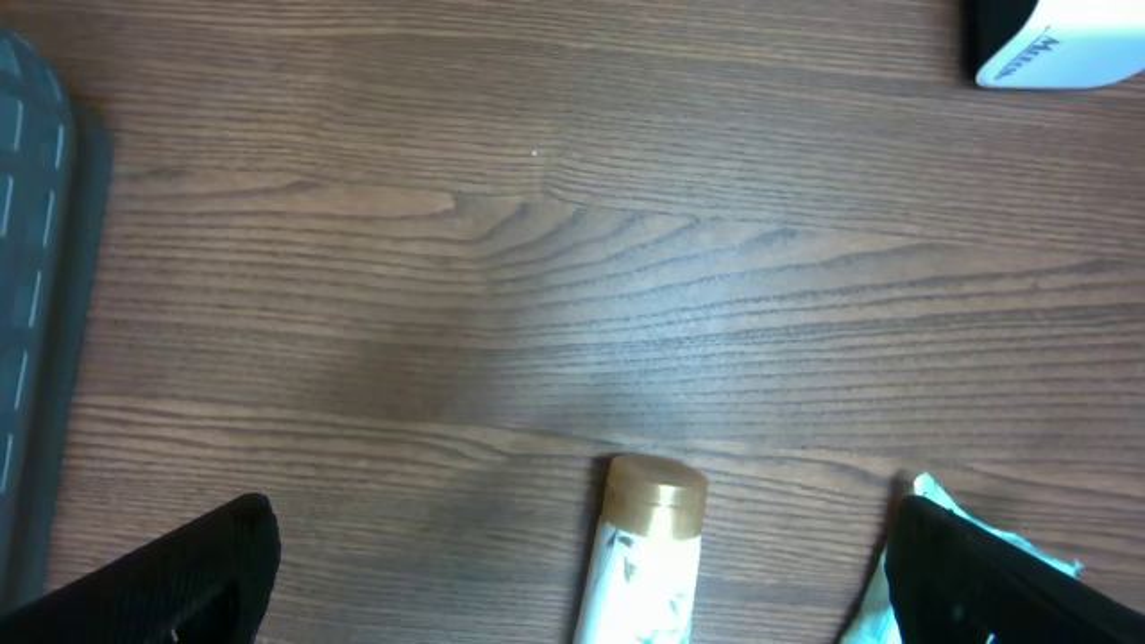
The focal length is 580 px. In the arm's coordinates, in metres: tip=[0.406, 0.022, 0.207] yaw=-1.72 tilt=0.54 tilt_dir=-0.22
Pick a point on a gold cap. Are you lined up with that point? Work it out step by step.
Gold cap: at (653, 491)
Spot straight below the gripper: (554, 421)
Error right in the picture ≈ 0.044 m
Error up in the picture ≈ -0.027 m
Picture right, in the arm's axes = (cos(yaw), sin(yaw)) = (cos(-1.72), sin(-1.72)) = (-0.149, -0.989)
Picture up, in the arm's axes = (-sin(yaw), cos(yaw)) = (0.989, -0.149)
Move = error right × picture right + error up × picture up = 0.044 × (-0.149, -0.989) + (-0.027) × (0.989, -0.149) = (-0.033, -0.039) m
Goal = tip + move = (0.406, 0.022) + (-0.033, -0.039) = (0.373, -0.017) m
Length of the move = √((-0.033)² + (-0.039)²) = 0.051 m
Lined up (within 0.02 m)? 0.051 ≥ 0.02, so no
